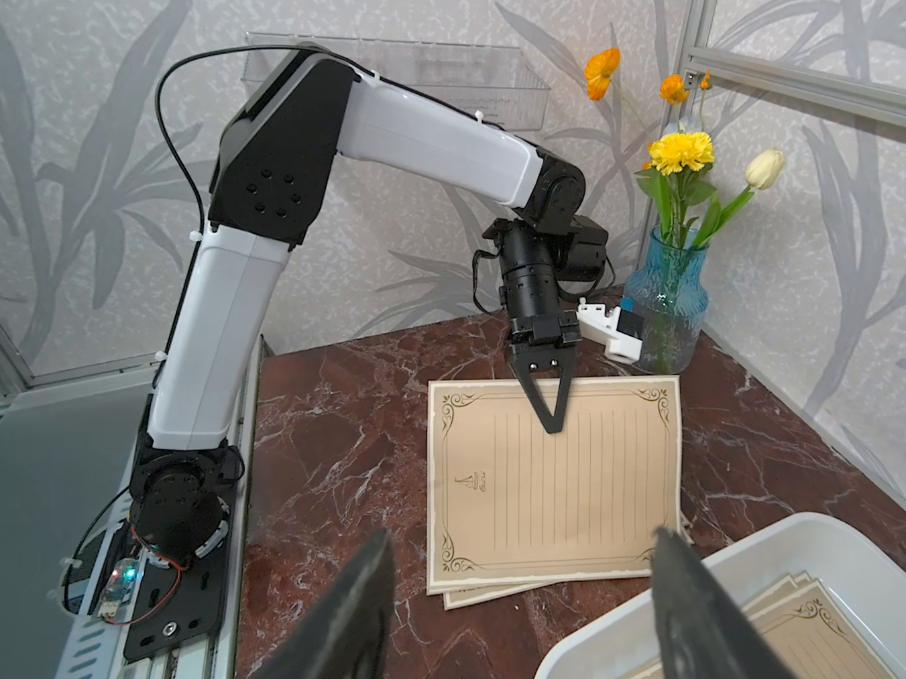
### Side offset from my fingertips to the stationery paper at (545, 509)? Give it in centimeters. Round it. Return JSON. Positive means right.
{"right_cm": 2}

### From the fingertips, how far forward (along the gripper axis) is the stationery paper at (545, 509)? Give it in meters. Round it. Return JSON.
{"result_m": 0.25}

